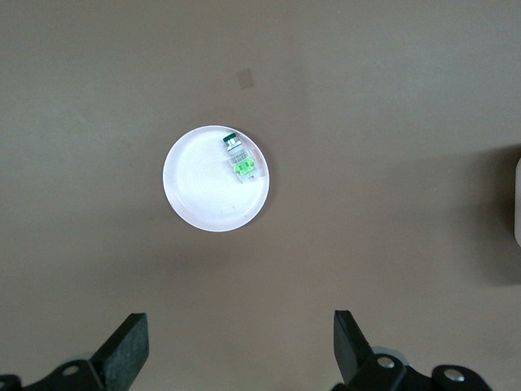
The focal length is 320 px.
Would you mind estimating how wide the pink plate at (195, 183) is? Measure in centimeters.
Around 18.6 cm, I'd say.
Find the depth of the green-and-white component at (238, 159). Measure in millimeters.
About 525 mm.
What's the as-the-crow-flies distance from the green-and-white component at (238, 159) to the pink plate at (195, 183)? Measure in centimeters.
About 9.5 cm.
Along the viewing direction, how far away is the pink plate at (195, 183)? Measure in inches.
Estimated at 22.1 in.
